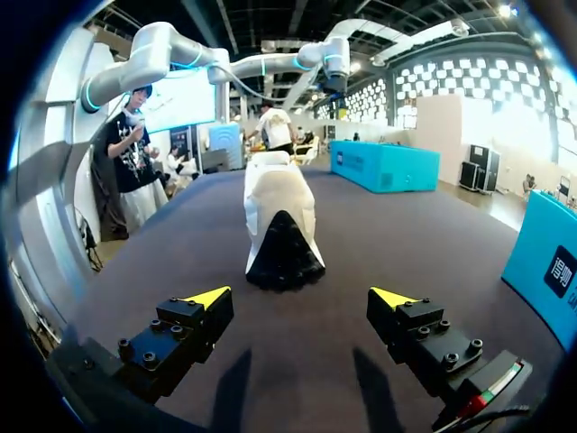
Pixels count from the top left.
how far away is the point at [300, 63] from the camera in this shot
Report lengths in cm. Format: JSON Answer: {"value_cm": 59.0}
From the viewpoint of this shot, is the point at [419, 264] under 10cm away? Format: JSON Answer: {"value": false}
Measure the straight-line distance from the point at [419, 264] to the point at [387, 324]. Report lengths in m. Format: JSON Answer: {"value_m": 0.183}
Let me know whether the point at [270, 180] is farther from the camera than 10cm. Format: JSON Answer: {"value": true}
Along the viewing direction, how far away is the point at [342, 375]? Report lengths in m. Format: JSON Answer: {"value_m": 0.106}
